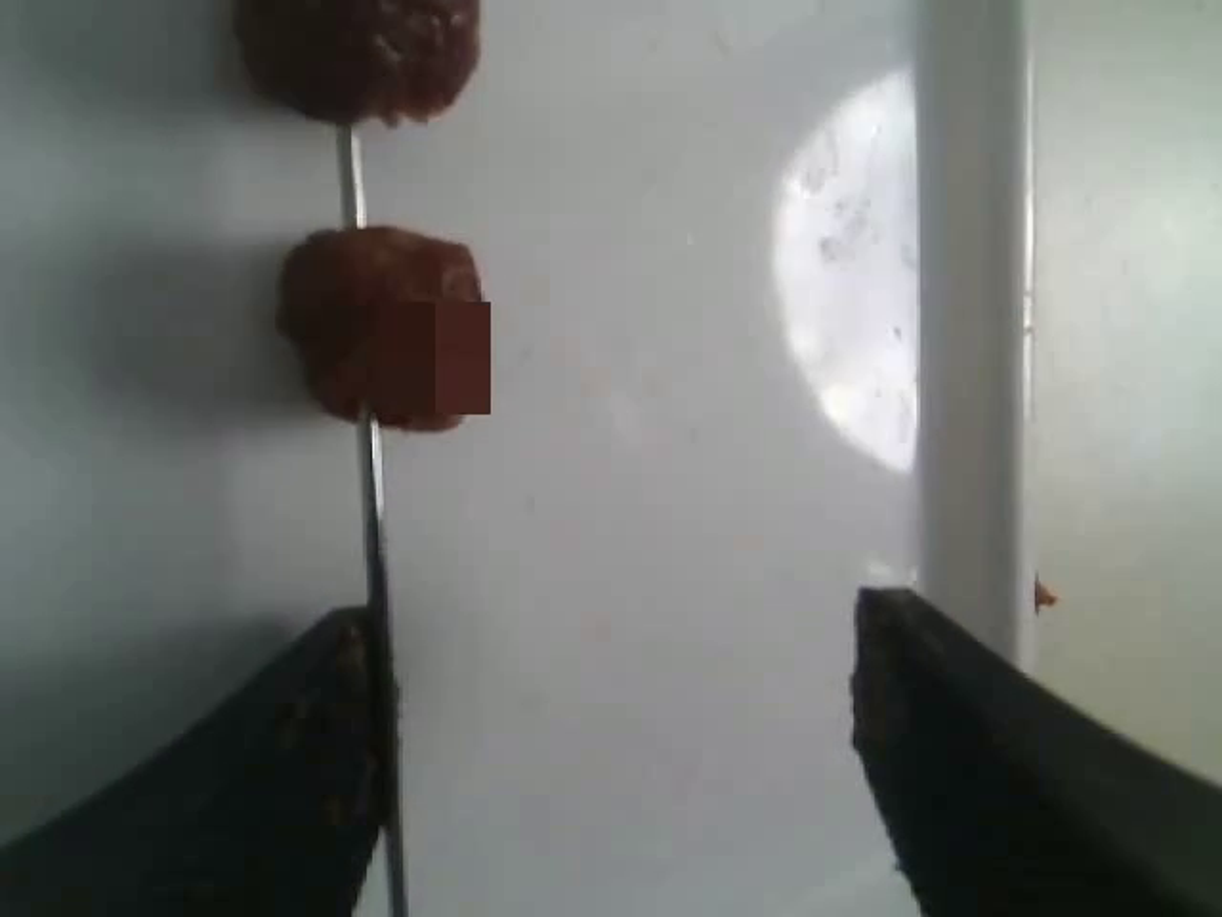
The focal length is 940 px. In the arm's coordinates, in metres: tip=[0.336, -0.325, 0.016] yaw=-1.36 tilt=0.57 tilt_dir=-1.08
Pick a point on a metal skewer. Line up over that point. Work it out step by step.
Metal skewer: pixel (350, 142)
Where the gripper would land: (534, 602)
Offset right in the image ~ -0.022 m
Offset up in the image ~ 0.065 m
Image right, in the arm's axes = (cos(yaw), sin(yaw)) = (cos(-1.36), sin(-1.36)) = (0.209, -0.978)
Image up, in the arm's axes = (-sin(yaw), cos(yaw)) = (0.978, 0.209)
Move = offset right * image right + offset up * image up = -0.022 * (0.209, -0.978) + 0.065 * (0.978, 0.209) = (0.059, 0.035) m
Target = tip + move = (0.336, -0.325) + (0.059, 0.035) = (0.395, -0.290) m
Distance to move = sqrt(0.059**2 + 0.035**2) = 0.069 m
Lined up before moving (within 0.02 m)? 0.069 >= 0.02, so no
